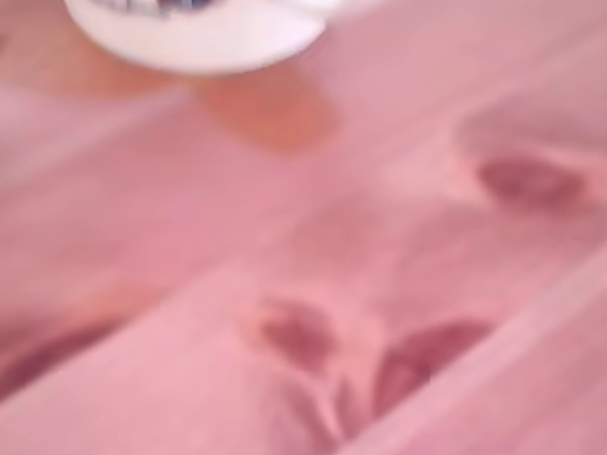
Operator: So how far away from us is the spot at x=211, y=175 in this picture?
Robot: Its depth is about 209 mm.
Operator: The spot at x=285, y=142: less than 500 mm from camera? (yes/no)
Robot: yes
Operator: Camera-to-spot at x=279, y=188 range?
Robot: Close to 208 mm.
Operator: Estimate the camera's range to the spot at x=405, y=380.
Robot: Somewhere near 174 mm.
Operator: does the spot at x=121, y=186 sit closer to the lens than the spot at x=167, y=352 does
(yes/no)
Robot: no
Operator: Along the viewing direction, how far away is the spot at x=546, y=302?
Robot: 188 mm.
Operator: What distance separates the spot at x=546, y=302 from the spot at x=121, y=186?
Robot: Roughly 92 mm in a straight line.
